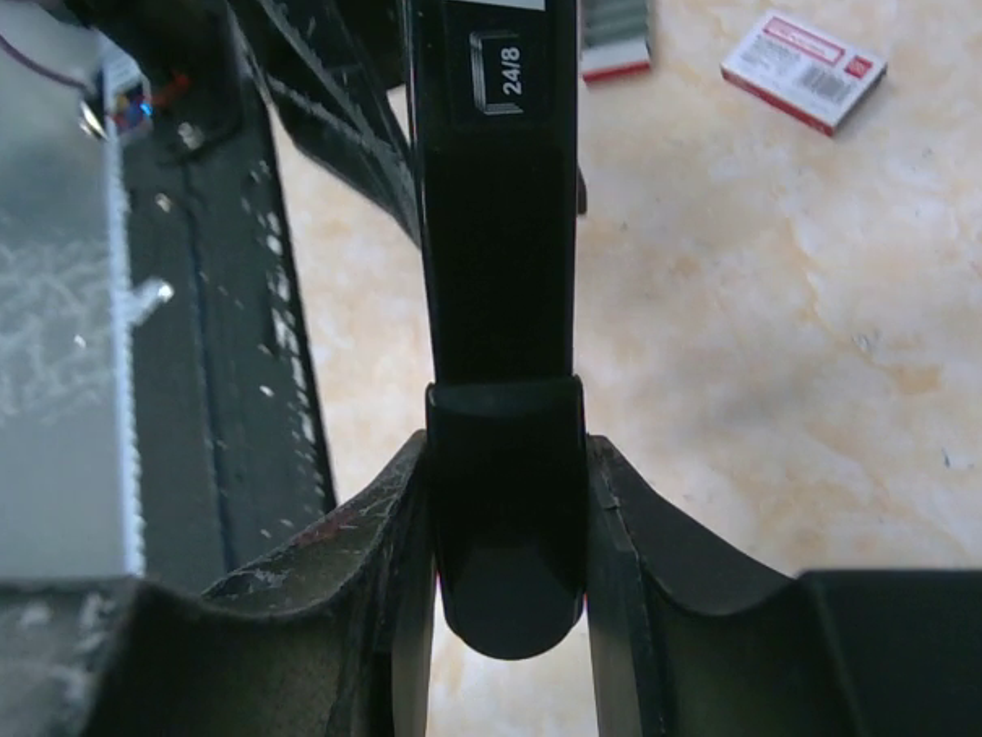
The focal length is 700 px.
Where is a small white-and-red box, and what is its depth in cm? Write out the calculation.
Pixel: (804, 70)
Edge pixels: (781, 108), (823, 31)
Size in the image = sqrt((823 - 781)^2 + (108 - 31)^2) = 88 px
Actual size ≈ 4.4 cm
Distance from the camera = focal length * actual size / size in the image = 700 * 4.4 / 88 = 35.0 cm
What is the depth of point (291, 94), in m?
0.20
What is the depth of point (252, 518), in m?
0.37
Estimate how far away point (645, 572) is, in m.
0.08
